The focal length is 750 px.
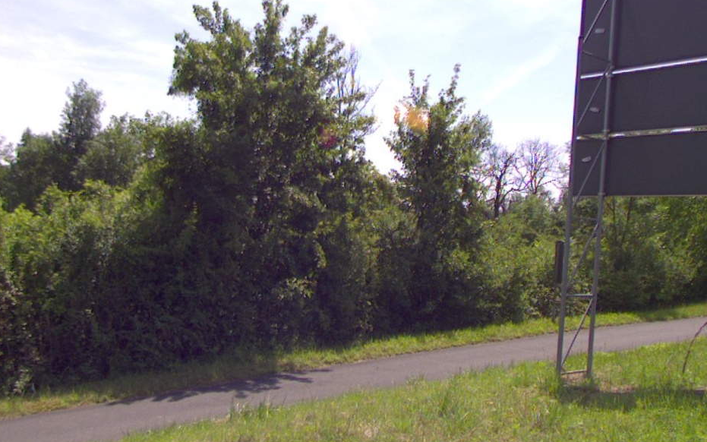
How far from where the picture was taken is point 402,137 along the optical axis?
18858 millimetres

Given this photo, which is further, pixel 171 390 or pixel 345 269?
pixel 345 269

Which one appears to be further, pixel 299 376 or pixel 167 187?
pixel 167 187

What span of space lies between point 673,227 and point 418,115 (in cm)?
1146

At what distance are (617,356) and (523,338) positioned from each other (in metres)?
3.75

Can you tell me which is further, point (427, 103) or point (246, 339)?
point (427, 103)

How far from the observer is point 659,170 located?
9.71 m

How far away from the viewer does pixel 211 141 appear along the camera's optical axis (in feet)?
43.4

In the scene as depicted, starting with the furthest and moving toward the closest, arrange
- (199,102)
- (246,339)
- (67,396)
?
(199,102) → (246,339) → (67,396)

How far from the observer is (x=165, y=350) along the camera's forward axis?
12177mm

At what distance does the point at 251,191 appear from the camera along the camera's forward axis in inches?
582

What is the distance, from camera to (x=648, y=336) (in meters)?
15.8

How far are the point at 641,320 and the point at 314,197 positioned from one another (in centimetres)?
881

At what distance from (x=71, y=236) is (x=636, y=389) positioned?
331 inches

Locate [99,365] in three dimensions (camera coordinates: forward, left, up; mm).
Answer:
(11615, 4029, -2211)

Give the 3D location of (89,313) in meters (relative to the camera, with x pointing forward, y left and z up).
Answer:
(11.88, 4.29, -1.43)

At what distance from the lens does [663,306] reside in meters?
22.1

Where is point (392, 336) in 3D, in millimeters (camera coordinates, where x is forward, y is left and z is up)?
(15465, -790, -2268)

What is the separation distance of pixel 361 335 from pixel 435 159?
4778 mm

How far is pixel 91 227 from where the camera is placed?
11660 mm

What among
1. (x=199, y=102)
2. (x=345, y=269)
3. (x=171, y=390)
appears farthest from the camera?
(x=199, y=102)

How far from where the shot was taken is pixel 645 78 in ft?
32.8

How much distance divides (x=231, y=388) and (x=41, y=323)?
3.10m
